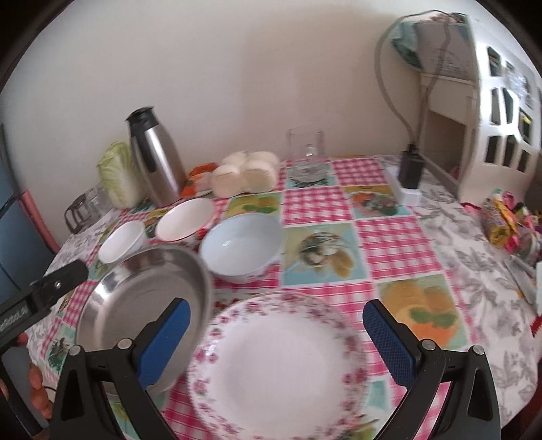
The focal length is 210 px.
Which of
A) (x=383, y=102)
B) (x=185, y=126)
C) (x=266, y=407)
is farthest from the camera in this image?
(x=185, y=126)

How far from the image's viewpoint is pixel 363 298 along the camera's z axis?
23.2 cm

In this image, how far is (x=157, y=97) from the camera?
462 millimetres

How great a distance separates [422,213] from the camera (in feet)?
1.06

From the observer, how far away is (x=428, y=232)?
28.5cm

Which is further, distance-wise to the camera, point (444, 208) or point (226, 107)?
point (226, 107)

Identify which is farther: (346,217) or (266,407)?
(346,217)

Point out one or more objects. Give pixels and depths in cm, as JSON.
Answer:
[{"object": "steel plate", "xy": [142, 298], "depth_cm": 24.9}]

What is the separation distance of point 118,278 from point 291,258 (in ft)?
0.92

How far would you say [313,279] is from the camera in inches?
10.55

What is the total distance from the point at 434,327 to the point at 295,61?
642mm

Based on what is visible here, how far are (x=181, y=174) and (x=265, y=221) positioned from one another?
0.35 m

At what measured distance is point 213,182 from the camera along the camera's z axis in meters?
0.43

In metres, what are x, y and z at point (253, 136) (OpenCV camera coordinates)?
(-0.064, -0.302, 0.564)

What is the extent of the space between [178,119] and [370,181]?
1.898 ft

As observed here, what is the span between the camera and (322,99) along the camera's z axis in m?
0.47

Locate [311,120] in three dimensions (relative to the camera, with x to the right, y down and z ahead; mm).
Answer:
(105, -338, 521)

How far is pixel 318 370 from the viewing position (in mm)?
175
